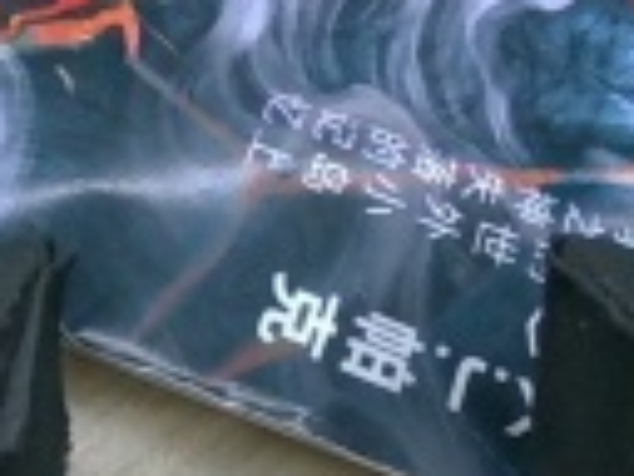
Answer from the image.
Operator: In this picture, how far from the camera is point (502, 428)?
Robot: 3.9in.
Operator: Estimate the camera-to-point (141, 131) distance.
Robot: 4.0in.
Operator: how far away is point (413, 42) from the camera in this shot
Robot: 4.6in.
